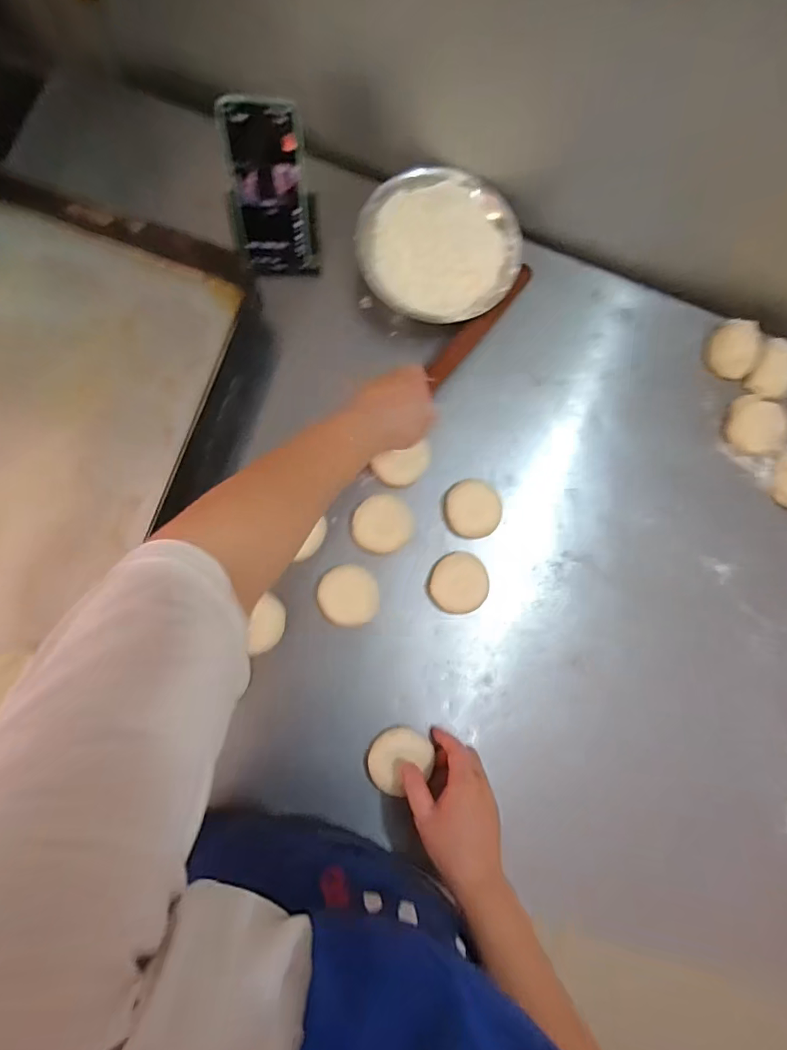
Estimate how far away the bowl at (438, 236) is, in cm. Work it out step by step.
Edge pixels: (355, 245), (522, 245)
Physical size parallel to the image plane ~ 20.7 cm
Size in pixels = 522 - 355 = 167 px
Focal length ~ 490 px
Depth = focal length * physical size / size in pixels = 490 * 20.7 / 167 = 60.7 cm
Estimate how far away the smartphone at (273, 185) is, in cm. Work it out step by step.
Edge pixels: (253, 96), (281, 276)
Physical size parallel to the image plane ~ 19.9 cm
Size in pixels = sqrt((281 - 253)**2 + (276 - 96)**2) = 182 px
Depth = focal length * physical size / size in pixels = 490 * 19.9 / 182 = 53.6 cm
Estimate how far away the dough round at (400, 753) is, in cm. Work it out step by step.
Edge pixels: (400, 727), (400, 798)
Physical size parallel to the image plane ~ 7.8 cm
Size in pixels = 798 - 727 = 71 px
Depth = focal length * physical size / size in pixels = 490 * 7.8 / 71 = 53.8 cm
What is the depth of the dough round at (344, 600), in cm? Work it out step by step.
Edge pixels: (316, 596), (379, 596)
Physical size parallel to the image plane ~ 7.1 cm
Size in pixels = 379 - 316 = 63 px
Depth = focal length * physical size / size in pixels = 490 * 7.1 / 63 = 55.2 cm
